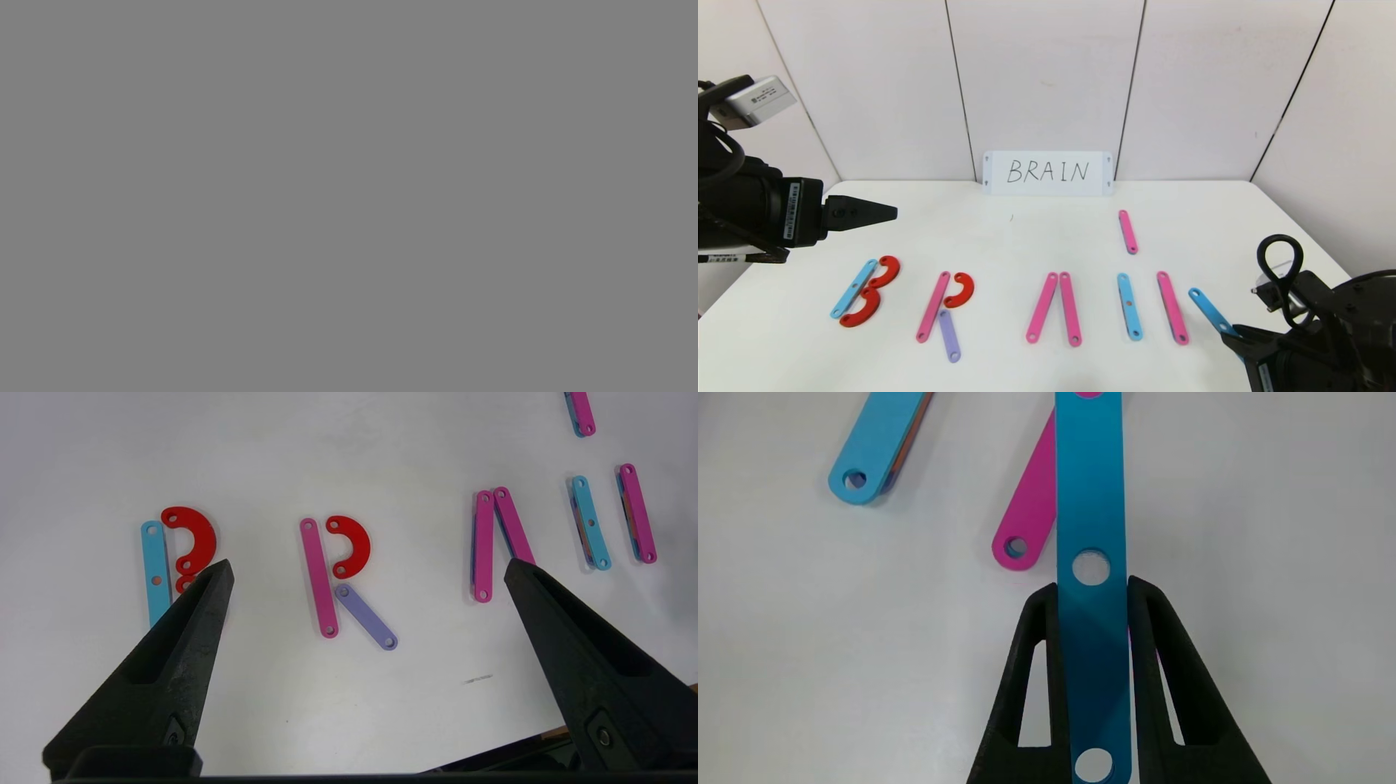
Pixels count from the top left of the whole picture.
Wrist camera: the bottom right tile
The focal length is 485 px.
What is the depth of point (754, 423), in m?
0.20
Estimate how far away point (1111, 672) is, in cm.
12.7
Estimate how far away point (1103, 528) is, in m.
0.13
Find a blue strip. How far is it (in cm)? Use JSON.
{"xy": [1090, 457], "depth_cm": 13.1}
